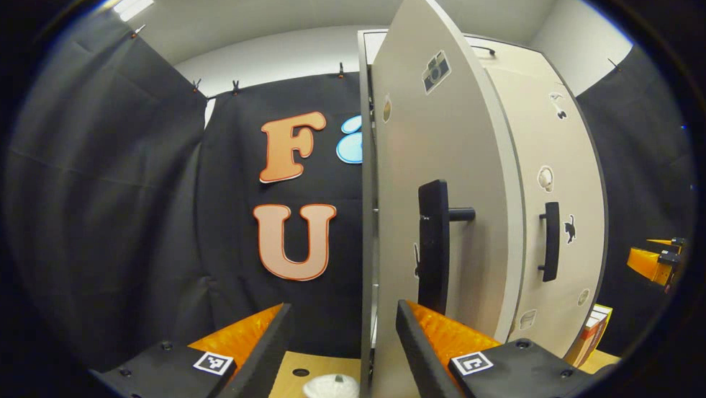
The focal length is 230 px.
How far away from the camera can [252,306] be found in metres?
0.838

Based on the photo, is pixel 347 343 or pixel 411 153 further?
pixel 347 343

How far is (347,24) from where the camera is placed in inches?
58.39

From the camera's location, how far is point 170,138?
68.8 centimetres

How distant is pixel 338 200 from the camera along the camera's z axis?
34.44 inches

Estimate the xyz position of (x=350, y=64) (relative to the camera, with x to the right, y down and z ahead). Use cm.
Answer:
(-0.6, -85.5, 109.0)

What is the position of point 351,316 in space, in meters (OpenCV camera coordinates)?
(-0.002, 0.532, 0.814)

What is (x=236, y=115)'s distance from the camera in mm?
994

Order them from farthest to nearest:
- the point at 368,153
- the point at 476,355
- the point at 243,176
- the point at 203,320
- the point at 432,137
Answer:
the point at 243,176
the point at 203,320
the point at 368,153
the point at 432,137
the point at 476,355

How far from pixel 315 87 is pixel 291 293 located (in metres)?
1.082

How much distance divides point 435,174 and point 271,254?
31.45 inches

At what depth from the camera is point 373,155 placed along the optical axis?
410 millimetres

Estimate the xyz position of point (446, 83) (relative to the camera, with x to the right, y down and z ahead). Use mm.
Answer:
(95, -131, 192)

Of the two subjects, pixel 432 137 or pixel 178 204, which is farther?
pixel 178 204

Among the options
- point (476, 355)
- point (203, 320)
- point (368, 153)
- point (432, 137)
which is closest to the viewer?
point (476, 355)

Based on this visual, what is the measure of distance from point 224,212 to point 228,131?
0.452 m

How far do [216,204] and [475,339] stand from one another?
99.6 cm

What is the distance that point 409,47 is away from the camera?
0.261 metres

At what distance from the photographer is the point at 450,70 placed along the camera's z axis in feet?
0.588

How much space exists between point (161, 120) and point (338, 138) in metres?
0.767

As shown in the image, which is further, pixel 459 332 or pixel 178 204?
pixel 178 204

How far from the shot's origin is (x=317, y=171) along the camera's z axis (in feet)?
2.968

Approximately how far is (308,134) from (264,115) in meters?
0.282
